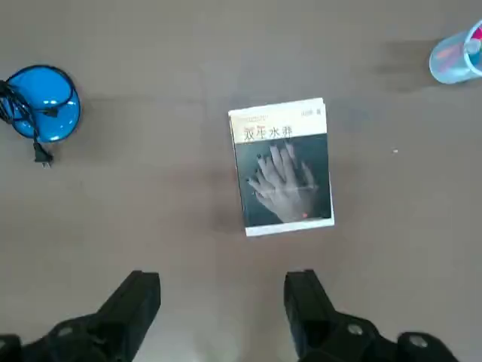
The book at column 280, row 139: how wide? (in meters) 0.166 meters or so.
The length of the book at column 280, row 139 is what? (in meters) It's about 0.234 meters long.
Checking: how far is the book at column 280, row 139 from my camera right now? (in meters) 0.522 meters, roughly.
